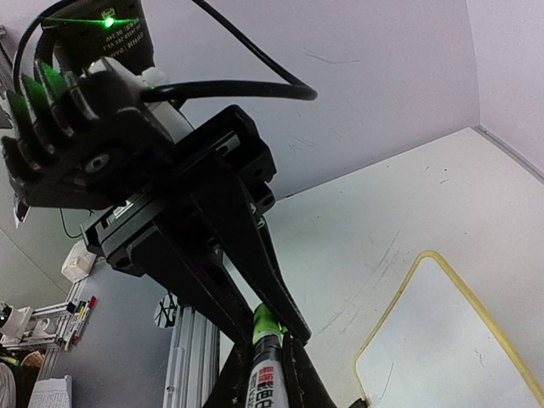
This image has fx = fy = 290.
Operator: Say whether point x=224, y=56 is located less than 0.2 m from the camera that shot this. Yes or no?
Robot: no
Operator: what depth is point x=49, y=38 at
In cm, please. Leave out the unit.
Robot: 10.4
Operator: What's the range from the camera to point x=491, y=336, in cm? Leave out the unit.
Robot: 15.4
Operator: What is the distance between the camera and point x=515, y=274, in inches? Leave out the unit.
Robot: 12.9
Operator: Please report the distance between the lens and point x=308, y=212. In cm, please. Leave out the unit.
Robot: 66.3
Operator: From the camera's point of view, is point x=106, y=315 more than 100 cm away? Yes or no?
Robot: no
